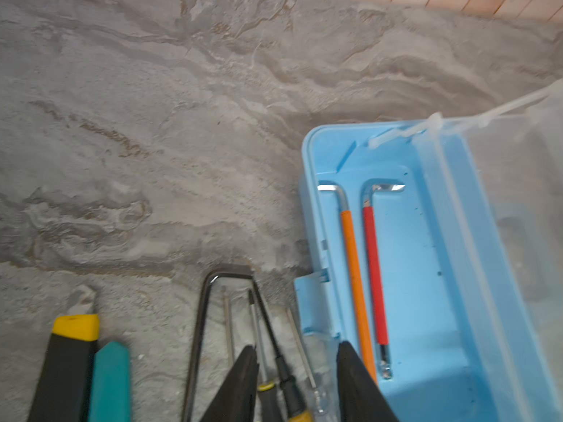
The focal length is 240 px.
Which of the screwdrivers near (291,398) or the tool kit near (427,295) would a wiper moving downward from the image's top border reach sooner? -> the tool kit
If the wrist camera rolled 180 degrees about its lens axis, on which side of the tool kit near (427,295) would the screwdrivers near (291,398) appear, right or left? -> right
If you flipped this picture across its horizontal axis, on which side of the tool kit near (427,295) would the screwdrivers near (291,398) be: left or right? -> left
